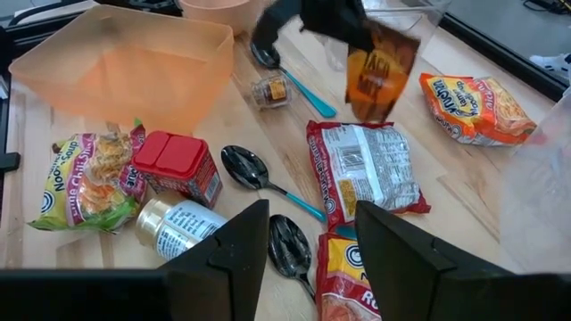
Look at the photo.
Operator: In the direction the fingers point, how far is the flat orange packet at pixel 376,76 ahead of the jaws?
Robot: 0.249 meters
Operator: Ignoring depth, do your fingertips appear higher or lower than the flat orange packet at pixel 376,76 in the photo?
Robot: lower
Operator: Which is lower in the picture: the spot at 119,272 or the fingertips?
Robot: the spot at 119,272
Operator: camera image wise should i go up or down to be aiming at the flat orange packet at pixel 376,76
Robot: up
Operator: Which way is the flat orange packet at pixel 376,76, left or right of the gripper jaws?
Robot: right
